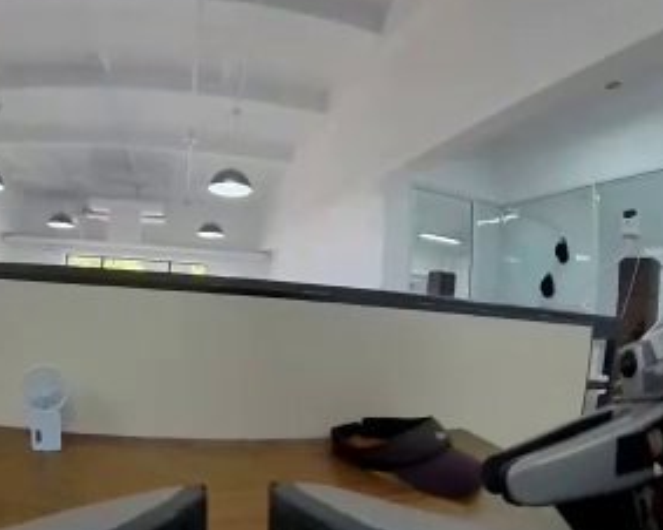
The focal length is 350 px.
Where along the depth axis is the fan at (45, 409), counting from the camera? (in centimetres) 36 cm
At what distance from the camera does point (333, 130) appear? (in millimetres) 4588 mm
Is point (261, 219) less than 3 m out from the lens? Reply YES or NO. NO
